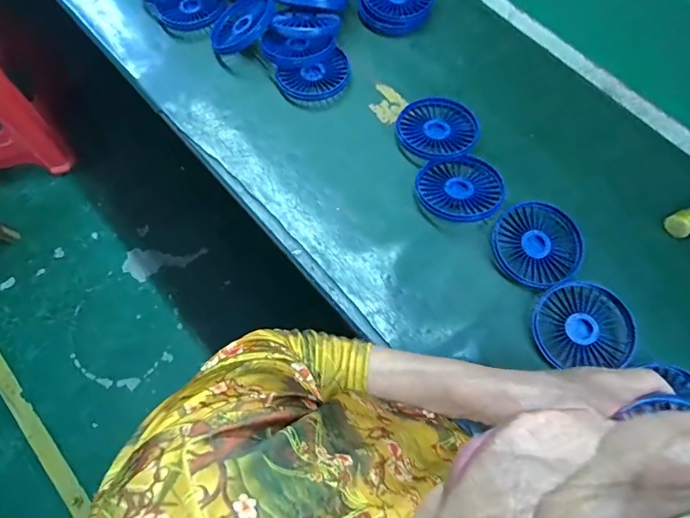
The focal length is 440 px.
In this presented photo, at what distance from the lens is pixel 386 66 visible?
542 millimetres

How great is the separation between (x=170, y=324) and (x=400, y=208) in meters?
0.843

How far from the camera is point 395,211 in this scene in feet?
1.573

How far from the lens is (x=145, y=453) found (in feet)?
0.607

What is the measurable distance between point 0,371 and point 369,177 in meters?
1.084

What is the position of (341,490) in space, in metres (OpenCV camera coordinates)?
(-0.002, 0.106, 0.201)

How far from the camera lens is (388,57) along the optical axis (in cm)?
54.5

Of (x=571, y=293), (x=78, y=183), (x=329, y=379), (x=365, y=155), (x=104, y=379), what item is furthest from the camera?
(x=78, y=183)

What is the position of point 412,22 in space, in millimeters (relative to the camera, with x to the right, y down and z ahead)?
(81, -290, 549)

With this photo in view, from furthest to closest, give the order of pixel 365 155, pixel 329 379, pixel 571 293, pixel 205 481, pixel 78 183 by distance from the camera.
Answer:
pixel 78 183
pixel 365 155
pixel 571 293
pixel 329 379
pixel 205 481

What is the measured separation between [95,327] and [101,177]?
44.5 cm

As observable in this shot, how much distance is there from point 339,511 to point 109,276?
1127mm

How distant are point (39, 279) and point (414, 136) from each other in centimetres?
109.8

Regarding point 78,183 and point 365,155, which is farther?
point 78,183

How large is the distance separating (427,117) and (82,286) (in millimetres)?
1027

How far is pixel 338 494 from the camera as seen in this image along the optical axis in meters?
0.199

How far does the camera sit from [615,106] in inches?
20.87

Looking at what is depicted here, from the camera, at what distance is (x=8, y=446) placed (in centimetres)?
94.3

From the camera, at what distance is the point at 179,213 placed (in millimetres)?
1200

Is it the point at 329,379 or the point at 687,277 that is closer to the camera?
the point at 329,379

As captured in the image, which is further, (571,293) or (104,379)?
(104,379)

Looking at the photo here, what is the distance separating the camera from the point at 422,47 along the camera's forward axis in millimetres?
542

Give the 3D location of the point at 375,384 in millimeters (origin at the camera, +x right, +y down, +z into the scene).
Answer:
(23, 100, 355)
